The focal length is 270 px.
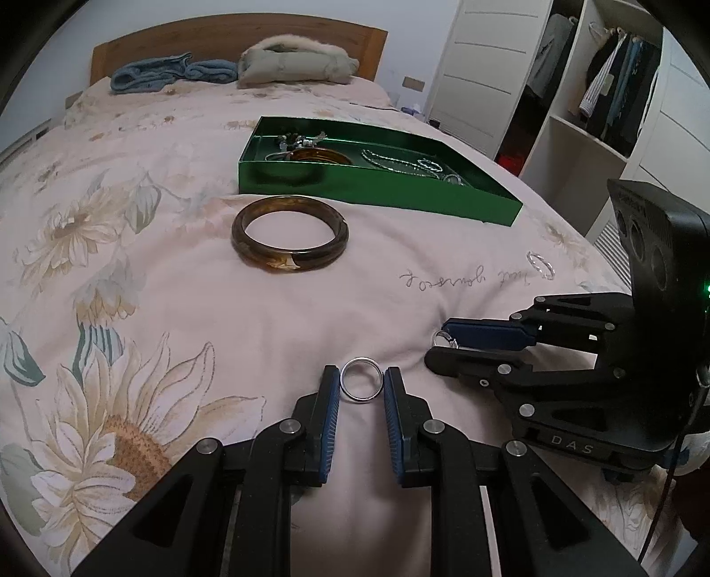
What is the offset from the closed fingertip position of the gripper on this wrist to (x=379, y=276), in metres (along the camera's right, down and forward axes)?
(0.011, -0.050, 0.030)

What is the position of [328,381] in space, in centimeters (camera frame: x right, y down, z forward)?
(-1.3, 3.1, 10.2)

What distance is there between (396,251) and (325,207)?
6.0 centimetres

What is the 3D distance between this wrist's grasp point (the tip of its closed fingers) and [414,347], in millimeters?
30

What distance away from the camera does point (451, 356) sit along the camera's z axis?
0.125m

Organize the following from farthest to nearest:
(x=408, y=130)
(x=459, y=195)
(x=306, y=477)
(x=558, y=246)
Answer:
(x=408, y=130), (x=558, y=246), (x=459, y=195), (x=306, y=477)

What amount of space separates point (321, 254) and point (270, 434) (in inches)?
4.19

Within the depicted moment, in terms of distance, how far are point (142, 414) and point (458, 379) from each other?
0.143 m

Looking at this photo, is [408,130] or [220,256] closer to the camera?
[220,256]

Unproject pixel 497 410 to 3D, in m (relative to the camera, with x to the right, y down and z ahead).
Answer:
(0.069, 0.054, 0.118)

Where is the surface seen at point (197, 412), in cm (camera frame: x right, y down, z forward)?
(-6.2, 4.2, 8.4)

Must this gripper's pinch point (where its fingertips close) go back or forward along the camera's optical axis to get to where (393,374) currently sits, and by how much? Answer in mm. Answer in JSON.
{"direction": "back", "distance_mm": 20}

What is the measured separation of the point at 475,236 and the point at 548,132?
1.380 meters

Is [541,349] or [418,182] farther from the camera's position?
[418,182]

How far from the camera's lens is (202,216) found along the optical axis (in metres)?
0.161

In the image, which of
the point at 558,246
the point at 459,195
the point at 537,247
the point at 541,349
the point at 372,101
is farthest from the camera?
the point at 372,101

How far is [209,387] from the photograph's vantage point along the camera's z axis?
0.304 feet

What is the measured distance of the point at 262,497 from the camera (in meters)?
0.048

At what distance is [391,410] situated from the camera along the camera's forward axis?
0.295 ft

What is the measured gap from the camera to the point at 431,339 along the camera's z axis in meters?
0.140

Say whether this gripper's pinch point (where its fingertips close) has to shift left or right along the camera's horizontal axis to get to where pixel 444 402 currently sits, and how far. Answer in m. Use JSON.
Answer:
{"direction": "right", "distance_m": 0.039}

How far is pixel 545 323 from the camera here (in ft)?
0.414

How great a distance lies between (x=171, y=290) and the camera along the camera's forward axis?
117mm

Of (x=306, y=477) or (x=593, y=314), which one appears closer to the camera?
(x=306, y=477)

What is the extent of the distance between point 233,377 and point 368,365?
0.194 ft

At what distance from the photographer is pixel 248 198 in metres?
0.185

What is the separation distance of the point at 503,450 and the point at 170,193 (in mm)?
265
